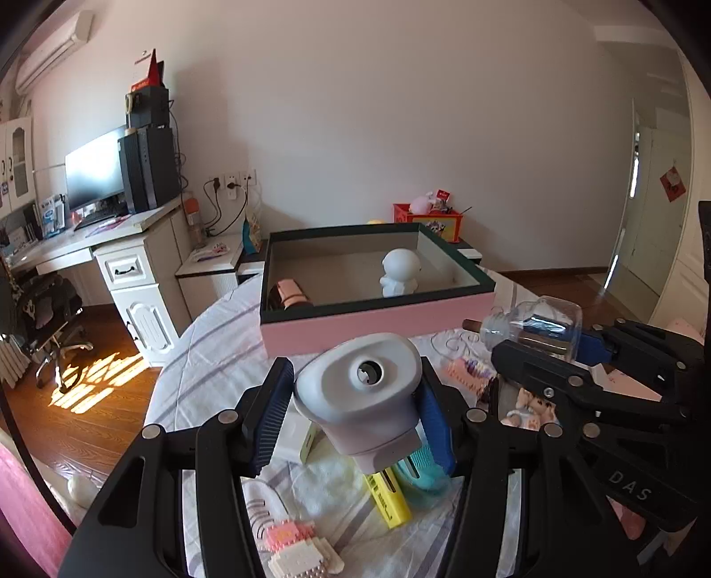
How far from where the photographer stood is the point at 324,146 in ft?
4.094

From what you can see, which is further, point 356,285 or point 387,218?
point 387,218

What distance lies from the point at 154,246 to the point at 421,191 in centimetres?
137.1

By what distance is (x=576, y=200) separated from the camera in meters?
1.608

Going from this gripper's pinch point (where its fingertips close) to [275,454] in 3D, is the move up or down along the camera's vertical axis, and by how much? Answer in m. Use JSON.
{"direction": "down", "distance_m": 0.093}

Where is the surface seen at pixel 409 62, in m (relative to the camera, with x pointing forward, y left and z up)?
(1.050, -0.322, 1.227)

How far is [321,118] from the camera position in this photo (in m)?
1.167

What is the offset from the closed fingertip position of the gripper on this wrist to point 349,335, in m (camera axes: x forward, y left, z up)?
(0.163, 0.000, -0.012)

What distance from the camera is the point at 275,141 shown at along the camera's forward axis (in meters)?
1.187

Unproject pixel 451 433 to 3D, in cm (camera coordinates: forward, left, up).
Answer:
(6.9, -3.0, -4.2)

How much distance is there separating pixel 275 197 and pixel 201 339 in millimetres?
1192

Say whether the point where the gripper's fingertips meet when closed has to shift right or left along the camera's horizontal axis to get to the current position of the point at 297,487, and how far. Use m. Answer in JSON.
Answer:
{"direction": "left", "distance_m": 0.038}

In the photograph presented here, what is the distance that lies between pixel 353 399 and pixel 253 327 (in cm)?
27.2

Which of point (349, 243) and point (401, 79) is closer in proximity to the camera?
point (349, 243)

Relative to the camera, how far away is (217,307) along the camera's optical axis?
36.2 cm

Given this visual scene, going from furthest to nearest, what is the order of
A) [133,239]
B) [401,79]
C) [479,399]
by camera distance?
[401,79]
[133,239]
[479,399]

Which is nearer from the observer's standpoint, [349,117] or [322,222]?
[349,117]

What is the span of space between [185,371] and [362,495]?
220mm

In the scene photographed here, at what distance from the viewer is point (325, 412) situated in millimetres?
84

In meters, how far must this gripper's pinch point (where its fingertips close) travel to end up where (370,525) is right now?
0.127

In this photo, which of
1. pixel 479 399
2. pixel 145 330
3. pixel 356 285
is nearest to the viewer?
pixel 479 399

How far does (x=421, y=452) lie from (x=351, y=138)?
140.6 centimetres

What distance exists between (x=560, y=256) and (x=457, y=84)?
5.557ft

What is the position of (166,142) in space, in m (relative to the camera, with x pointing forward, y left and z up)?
(0.924, 0.853, 0.703)

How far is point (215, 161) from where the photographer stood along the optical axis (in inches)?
46.09

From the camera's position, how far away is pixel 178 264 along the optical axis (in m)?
1.093

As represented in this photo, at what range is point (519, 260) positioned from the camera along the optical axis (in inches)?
71.57
